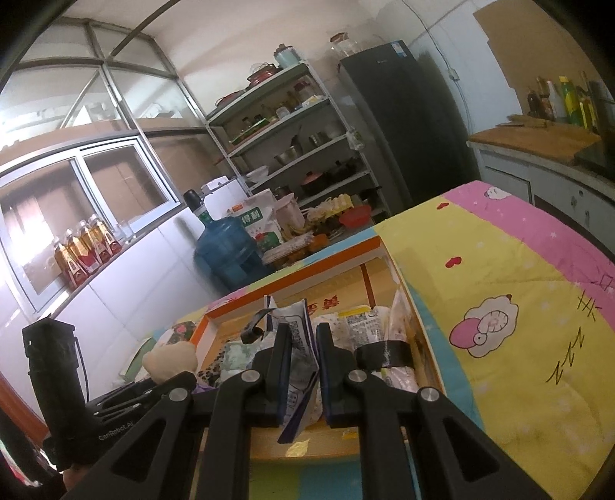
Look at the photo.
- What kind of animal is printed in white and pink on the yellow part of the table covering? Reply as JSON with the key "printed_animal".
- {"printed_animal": "sheep"}
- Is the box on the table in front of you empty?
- No, the box has packets and other items in it.
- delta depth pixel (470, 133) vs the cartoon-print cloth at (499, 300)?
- around 1.151 meters
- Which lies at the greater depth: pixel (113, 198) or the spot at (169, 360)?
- pixel (113, 198)
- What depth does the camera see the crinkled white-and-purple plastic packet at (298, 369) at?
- around 0.106 meters
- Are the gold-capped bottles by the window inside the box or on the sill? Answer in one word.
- Sill
